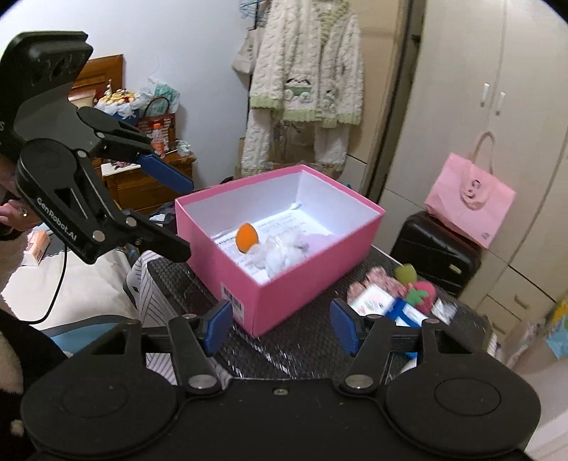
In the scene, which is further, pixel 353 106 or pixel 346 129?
pixel 346 129

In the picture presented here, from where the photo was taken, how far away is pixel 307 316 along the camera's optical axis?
38.3 cm

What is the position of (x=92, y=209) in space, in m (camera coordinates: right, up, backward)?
(-0.109, 0.022, -0.124)

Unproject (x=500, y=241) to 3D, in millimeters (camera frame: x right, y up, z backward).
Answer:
(931, 24, -834)

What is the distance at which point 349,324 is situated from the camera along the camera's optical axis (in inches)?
4.27

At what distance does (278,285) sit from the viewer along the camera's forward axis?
295 mm

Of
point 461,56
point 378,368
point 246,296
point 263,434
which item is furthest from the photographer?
point 461,56

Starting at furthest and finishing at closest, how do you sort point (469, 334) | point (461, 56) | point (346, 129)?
point (346, 129)
point (461, 56)
point (469, 334)

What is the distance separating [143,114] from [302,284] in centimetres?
128.7

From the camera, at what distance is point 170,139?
3.844ft

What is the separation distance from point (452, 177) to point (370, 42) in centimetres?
79.5

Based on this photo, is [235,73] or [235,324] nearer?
[235,324]

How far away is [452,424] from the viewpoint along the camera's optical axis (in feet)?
0.112

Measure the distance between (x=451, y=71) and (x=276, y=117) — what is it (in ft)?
2.598

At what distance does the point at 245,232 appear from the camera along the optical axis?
44.3 cm

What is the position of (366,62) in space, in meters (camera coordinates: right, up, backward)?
(0.432, 0.929, -1.047)

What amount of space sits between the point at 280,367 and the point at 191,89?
1.521 m

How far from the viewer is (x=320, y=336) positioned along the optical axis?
357mm

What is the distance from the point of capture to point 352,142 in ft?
4.390

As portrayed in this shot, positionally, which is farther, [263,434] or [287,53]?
[287,53]

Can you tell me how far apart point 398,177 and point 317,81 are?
1.856 feet

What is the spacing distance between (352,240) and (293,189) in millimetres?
226

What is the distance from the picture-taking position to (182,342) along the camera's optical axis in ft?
0.256
